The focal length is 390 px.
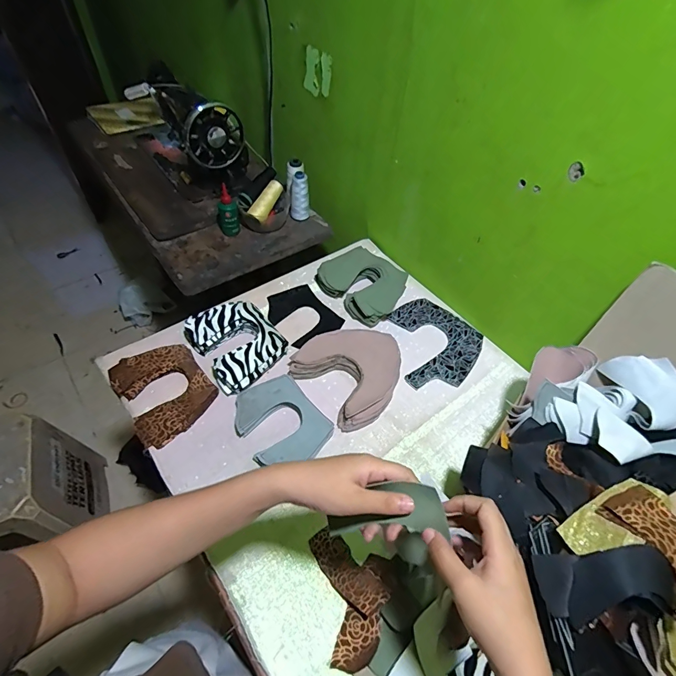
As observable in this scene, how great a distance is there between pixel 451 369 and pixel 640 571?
0.386m

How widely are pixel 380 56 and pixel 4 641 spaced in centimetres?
84.6

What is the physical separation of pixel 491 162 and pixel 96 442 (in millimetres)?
1393

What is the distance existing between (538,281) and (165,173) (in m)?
0.894

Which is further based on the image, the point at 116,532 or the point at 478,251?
the point at 478,251

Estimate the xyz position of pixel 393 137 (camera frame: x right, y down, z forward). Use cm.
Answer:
(10.4, -37.4, 73.3)

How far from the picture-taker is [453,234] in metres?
0.723

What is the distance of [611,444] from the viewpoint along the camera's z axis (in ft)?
1.527

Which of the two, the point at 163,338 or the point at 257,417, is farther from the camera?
the point at 163,338

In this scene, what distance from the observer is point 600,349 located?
21.38 inches

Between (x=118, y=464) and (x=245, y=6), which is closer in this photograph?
(x=245, y=6)

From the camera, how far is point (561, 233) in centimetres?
56.2

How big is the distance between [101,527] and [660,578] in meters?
0.500

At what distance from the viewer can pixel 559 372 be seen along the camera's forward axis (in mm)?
540

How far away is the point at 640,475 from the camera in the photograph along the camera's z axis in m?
0.447

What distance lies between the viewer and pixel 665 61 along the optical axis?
397 mm

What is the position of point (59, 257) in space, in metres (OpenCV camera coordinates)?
(-1.272, -0.365, 1.789)

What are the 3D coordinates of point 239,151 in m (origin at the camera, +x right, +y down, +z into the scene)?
(-0.226, -0.429, 0.902)

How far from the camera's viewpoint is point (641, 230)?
0.479m

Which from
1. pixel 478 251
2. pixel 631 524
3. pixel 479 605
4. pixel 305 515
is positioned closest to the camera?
pixel 479 605

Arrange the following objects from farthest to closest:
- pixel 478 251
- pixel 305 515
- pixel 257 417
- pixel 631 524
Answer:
pixel 478 251 > pixel 257 417 > pixel 305 515 > pixel 631 524

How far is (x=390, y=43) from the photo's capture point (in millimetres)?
648

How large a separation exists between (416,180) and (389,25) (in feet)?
0.791
